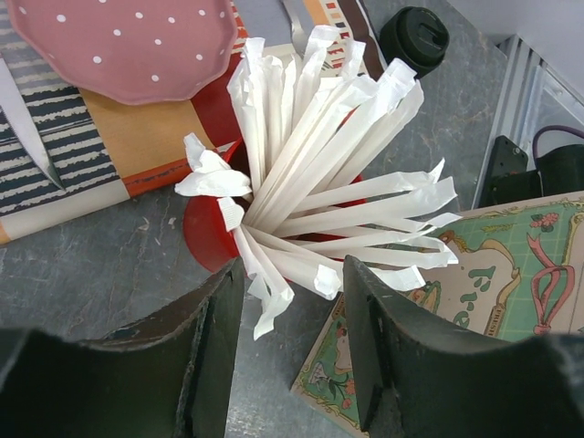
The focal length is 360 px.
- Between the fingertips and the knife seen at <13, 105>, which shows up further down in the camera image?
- The fingertips.
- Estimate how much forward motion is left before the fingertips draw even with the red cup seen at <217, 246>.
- 5.8 cm.
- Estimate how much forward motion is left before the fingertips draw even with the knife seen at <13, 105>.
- 18.1 cm.
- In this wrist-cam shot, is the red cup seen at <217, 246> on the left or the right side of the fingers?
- Left.
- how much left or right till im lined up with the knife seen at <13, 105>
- Left: 23.4 cm.
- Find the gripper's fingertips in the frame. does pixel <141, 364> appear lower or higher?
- Lower.
